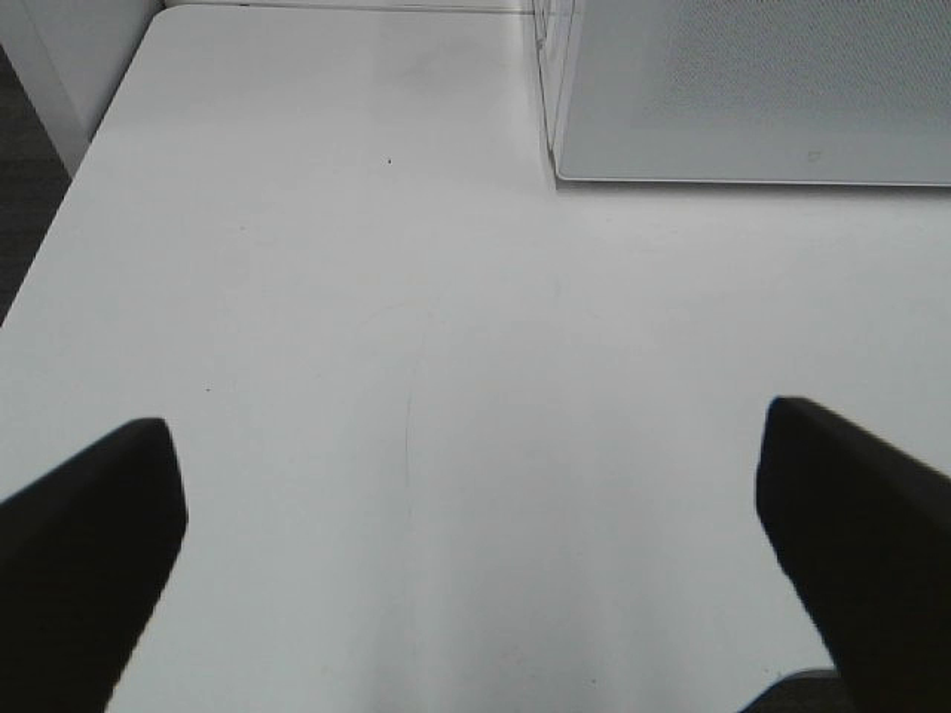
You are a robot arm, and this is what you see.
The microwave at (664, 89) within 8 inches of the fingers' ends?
nope
